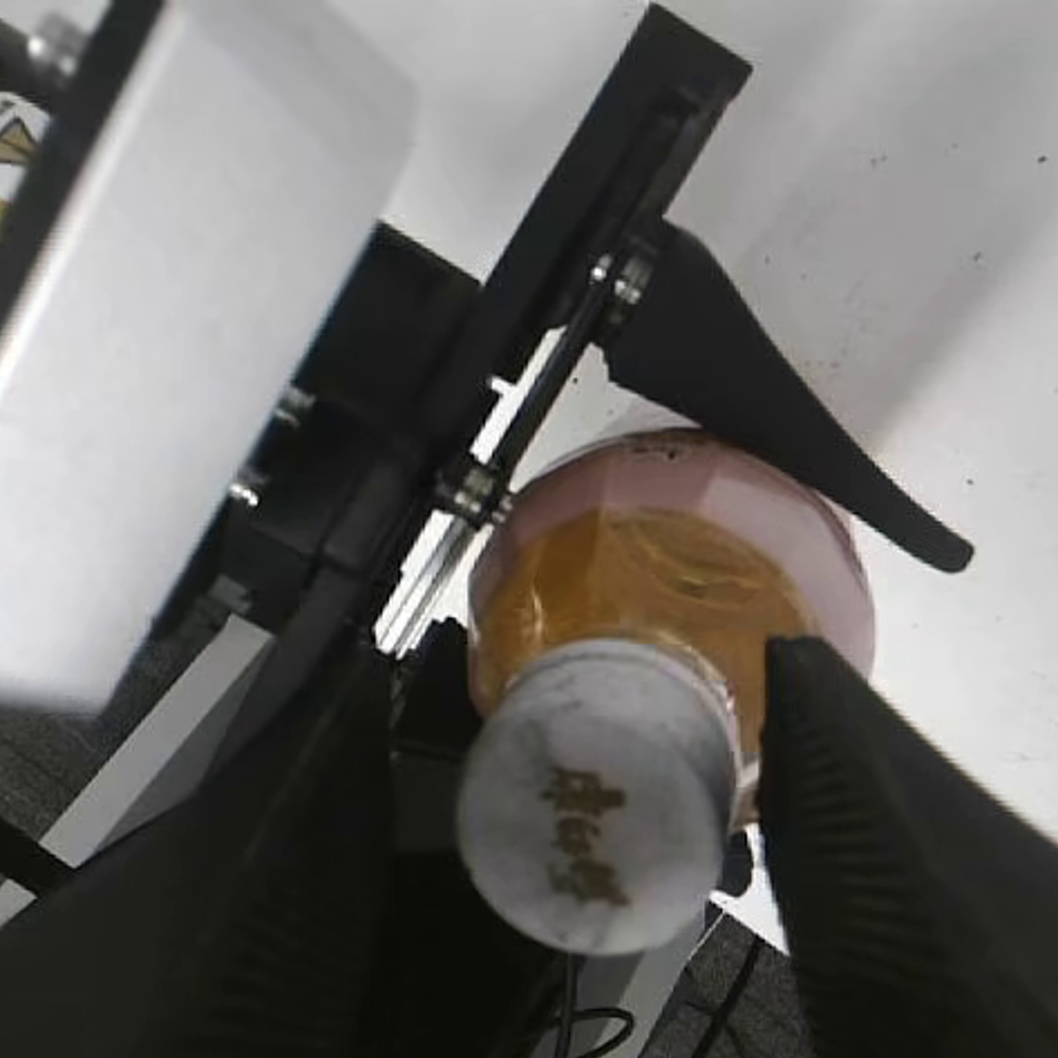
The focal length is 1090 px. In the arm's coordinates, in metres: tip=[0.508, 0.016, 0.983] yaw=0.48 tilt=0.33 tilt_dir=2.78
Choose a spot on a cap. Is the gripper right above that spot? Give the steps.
Cap: at (596, 817)
Where the gripper would land: (578, 725)
Error right in the image: about 0.003 m
Error up in the image: about -0.008 m
Image right, in the arm's axes = (cos(yaw), sin(yaw)) = (cos(0.48), sin(0.48)) = (0.887, 0.462)
Image up, in the arm's axes = (-sin(yaw), cos(yaw)) = (-0.462, 0.887)
Move = error right * image right + error up * image up = 0.003 * (0.887, 0.462) + (-0.008) * (-0.462, 0.887) = (0.006, -0.006) m
New position = tip + move = (0.508, 0.016) + (0.006, -0.006) = (0.514, 0.010) m
Length of the move = sqrt(0.006^2 + (-0.006)^2) = 0.008 m
Lined up (within 0.02 m)? 0.008 < 0.02, so yes
